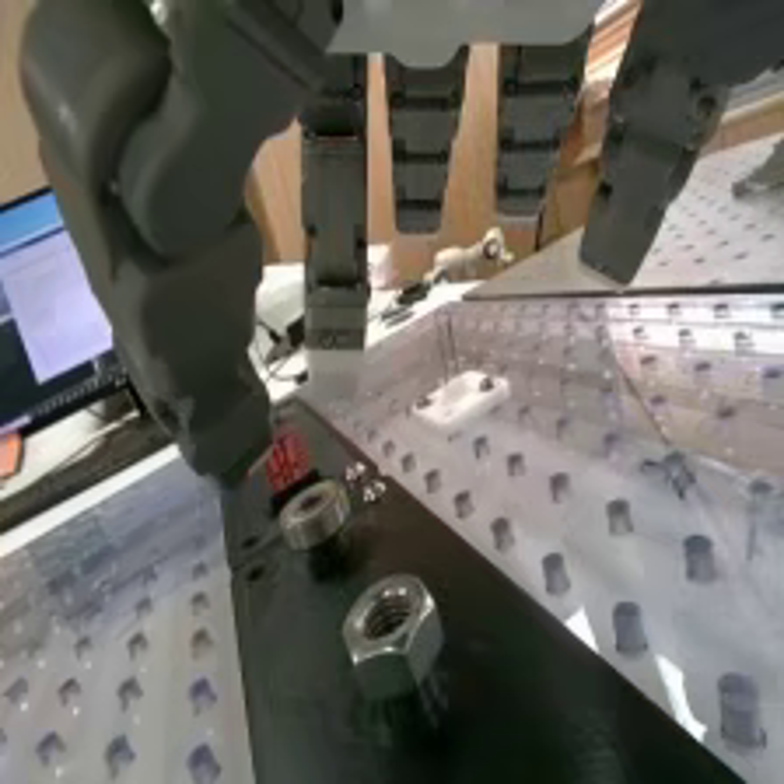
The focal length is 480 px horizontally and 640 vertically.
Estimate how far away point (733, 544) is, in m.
0.110
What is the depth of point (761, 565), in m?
0.103
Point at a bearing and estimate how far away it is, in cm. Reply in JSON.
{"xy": [316, 516], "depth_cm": 15.0}
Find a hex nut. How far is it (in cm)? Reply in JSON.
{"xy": [390, 635], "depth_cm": 9.2}
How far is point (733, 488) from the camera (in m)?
0.124
